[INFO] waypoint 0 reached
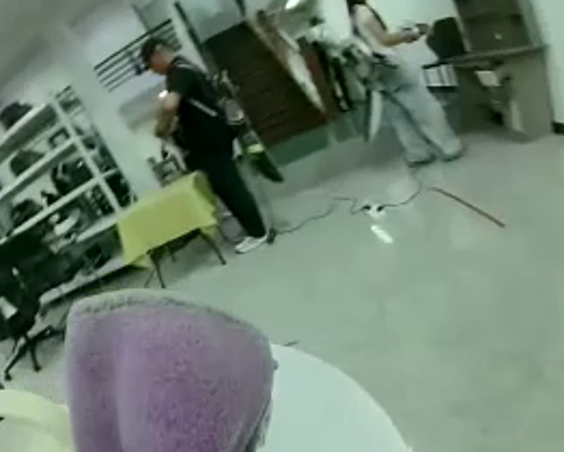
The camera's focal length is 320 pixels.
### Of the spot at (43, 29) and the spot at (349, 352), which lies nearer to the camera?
the spot at (349, 352)

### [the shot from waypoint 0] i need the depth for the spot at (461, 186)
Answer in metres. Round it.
It's roughly 2.4 m from the lens.

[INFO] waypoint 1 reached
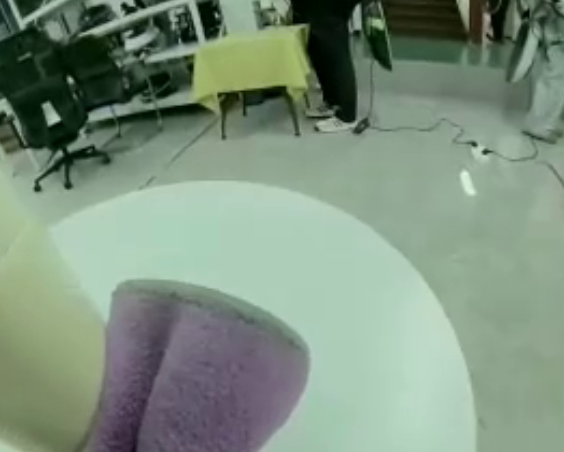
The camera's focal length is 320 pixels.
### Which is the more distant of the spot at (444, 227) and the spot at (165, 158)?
I'd go with the spot at (165, 158).

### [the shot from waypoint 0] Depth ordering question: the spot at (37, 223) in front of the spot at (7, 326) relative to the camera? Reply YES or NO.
NO

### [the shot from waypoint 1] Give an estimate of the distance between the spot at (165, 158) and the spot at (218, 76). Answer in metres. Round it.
roughly 0.7 m

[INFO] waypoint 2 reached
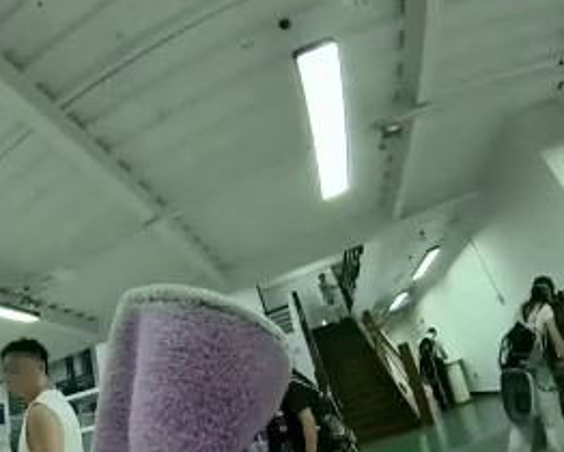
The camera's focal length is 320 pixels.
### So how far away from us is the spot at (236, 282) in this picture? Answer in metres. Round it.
4.0 m.

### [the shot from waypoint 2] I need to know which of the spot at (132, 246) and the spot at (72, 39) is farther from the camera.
The spot at (132, 246), by depth.

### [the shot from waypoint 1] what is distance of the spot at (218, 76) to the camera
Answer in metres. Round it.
About 2.2 m from the camera.

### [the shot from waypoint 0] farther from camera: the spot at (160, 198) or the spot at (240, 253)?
The spot at (240, 253) lies farther out.

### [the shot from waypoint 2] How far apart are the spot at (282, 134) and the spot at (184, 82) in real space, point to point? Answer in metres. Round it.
Roughly 0.9 m in a straight line.

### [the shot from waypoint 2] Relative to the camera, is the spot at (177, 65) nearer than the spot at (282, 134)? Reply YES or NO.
YES

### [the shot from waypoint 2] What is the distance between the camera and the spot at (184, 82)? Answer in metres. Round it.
It's about 1.9 m away.

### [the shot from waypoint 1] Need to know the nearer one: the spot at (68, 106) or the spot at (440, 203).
Closer: the spot at (440, 203)

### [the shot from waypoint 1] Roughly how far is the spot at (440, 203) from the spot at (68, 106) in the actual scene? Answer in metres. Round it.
Looks like 2.4 m.

